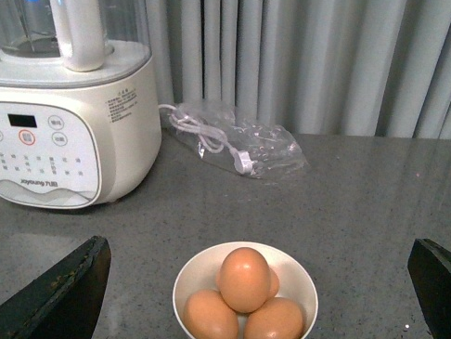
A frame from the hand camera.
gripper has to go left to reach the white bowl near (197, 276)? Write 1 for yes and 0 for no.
1
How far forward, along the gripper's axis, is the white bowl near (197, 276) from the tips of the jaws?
Close to 16.5 centimetres.
